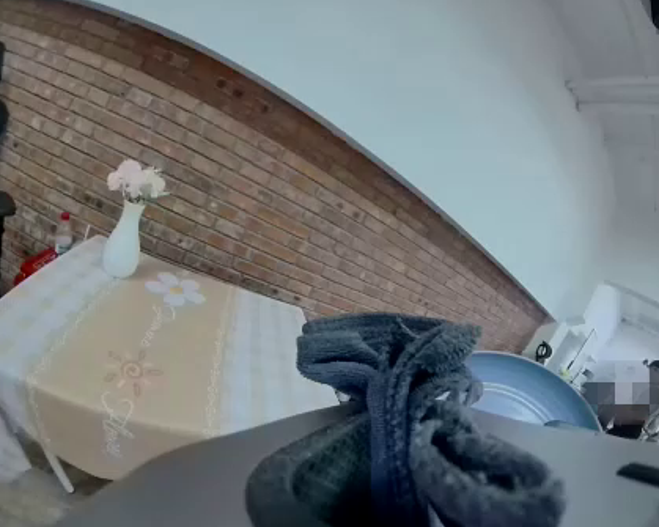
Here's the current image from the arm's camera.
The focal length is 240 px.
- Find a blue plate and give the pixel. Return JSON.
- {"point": [535, 394]}
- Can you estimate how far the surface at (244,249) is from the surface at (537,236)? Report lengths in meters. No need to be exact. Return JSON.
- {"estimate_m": 1.88}
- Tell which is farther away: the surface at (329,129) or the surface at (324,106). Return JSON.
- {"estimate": "surface at (329,129)"}
